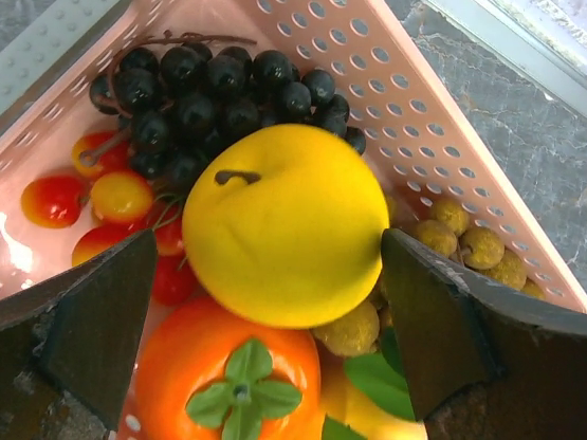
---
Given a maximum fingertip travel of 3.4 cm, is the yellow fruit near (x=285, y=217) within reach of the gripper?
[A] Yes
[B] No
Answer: [A]
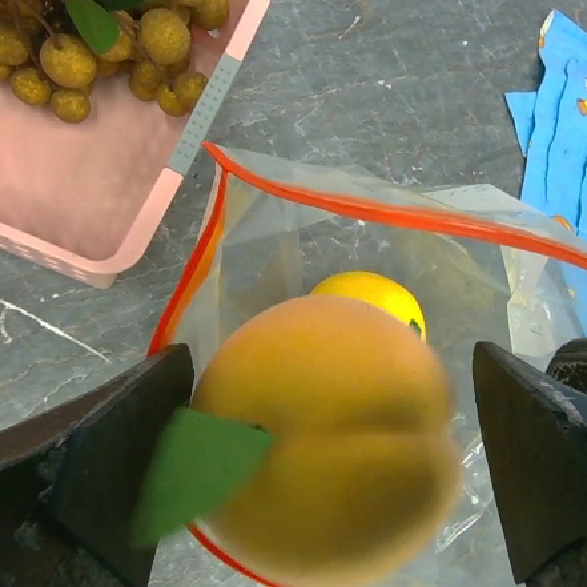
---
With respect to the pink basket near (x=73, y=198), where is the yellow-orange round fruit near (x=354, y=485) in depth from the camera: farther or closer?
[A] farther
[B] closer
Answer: [B]
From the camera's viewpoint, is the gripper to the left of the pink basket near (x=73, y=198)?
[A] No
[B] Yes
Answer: [A]
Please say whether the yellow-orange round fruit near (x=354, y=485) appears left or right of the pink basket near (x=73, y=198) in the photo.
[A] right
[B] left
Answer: [A]
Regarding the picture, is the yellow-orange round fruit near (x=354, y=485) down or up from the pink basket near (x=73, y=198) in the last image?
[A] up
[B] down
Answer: [B]
